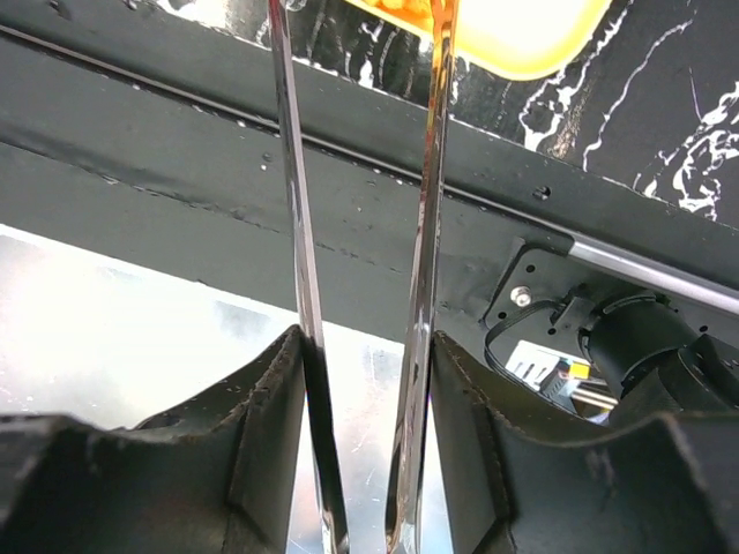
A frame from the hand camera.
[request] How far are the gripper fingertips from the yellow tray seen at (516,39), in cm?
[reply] about 19.1 centimetres
